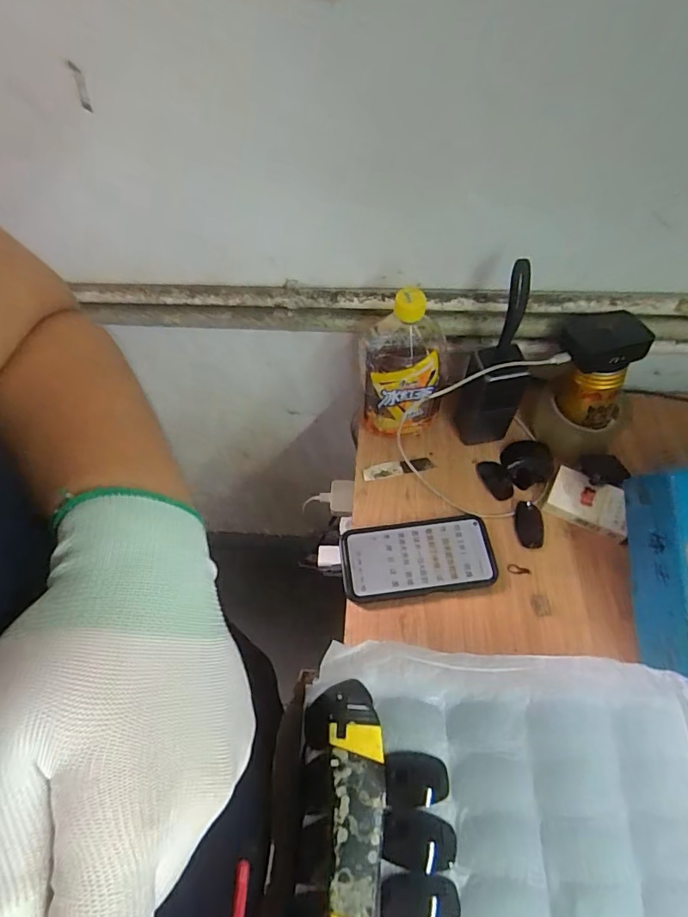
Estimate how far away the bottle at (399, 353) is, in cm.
55.1
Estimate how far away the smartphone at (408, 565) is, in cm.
53.7
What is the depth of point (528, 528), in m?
0.548
